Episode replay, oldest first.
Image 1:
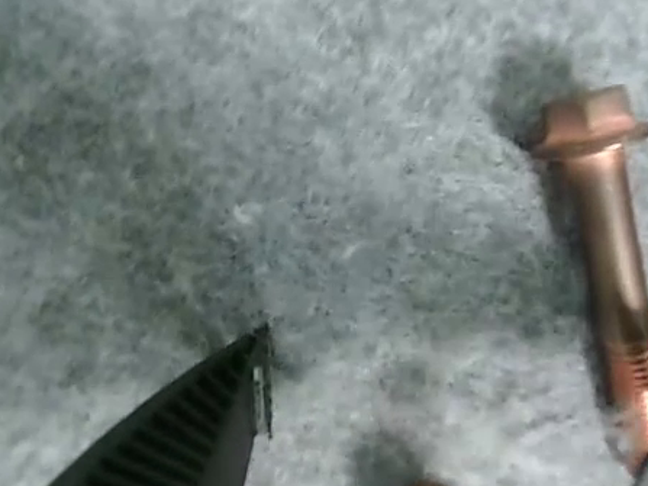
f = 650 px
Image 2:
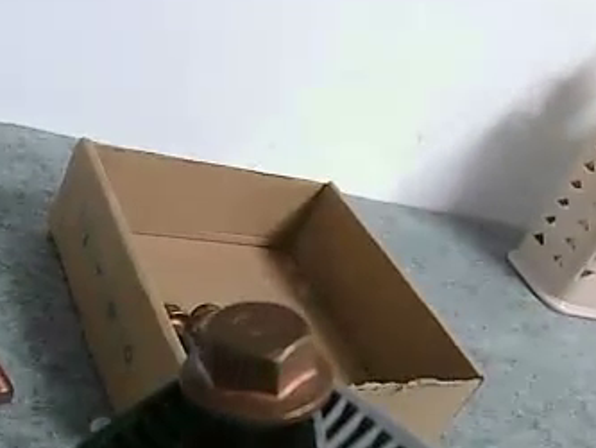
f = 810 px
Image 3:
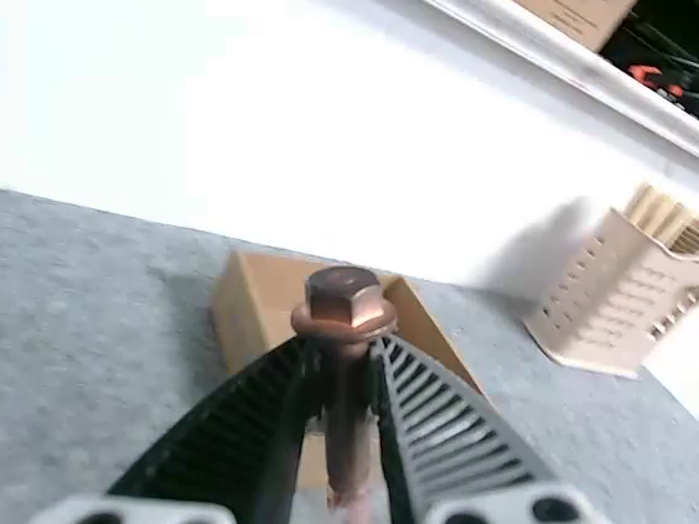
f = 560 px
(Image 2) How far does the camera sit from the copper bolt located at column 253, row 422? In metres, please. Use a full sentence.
The copper bolt located at column 253, row 422 is at a depth of 0.110 m.

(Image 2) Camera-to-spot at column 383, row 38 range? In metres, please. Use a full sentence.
Looking through the camera, the spot at column 383, row 38 is about 0.522 m away.

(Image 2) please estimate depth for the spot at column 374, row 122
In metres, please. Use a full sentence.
Looking through the camera, the spot at column 374, row 122 is about 0.559 m away.

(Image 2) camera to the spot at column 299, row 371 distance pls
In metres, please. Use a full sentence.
The depth of the spot at column 299, row 371 is 0.114 m.

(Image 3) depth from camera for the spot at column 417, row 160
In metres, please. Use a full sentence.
From the lens, the spot at column 417, row 160 is about 0.508 m away.

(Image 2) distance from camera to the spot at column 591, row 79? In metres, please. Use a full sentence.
In camera coordinates, the spot at column 591, row 79 has a depth of 0.616 m.

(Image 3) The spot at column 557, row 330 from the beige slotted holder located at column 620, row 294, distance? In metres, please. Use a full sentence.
The Euclidean distance from the spot at column 557, row 330 to the beige slotted holder located at column 620, row 294 measures 0.074 m.

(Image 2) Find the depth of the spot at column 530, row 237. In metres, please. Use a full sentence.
The image puts the spot at column 530, row 237 at a depth of 0.606 m.

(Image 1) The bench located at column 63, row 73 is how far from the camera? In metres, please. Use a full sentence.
The distance between the lens and the bench located at column 63, row 73 is 0.103 m.

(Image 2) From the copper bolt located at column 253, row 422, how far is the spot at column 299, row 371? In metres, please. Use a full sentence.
Between the copper bolt located at column 253, row 422 and the spot at column 299, row 371, the distance is 0.010 m.

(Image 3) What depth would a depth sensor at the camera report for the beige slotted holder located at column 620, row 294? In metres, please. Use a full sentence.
The image puts the beige slotted holder located at column 620, row 294 at a depth of 0.532 m.

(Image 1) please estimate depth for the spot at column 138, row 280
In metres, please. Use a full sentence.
The spot at column 138, row 280 appears at a camera distance of 0.106 m.

